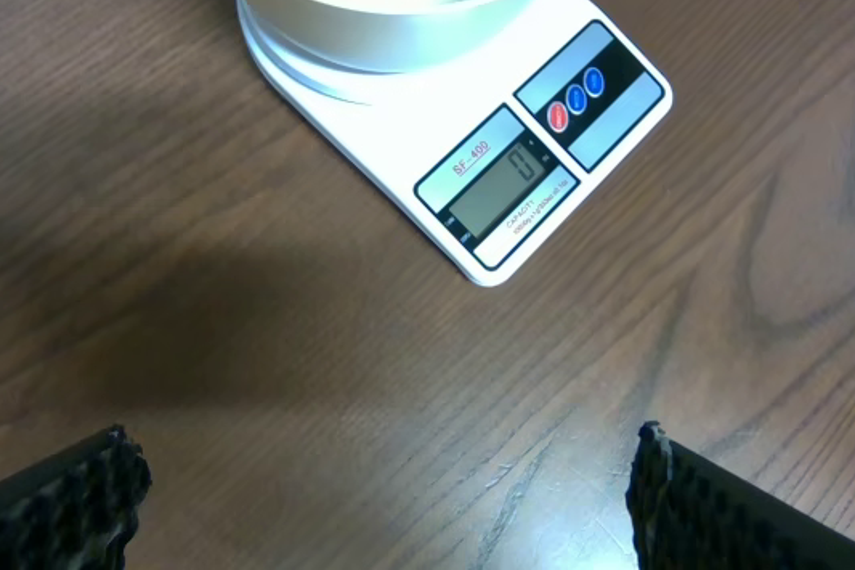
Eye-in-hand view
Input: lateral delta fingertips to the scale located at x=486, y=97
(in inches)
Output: Probably 1.8 inches right.
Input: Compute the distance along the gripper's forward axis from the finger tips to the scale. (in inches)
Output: The scale: 7.9 inches.
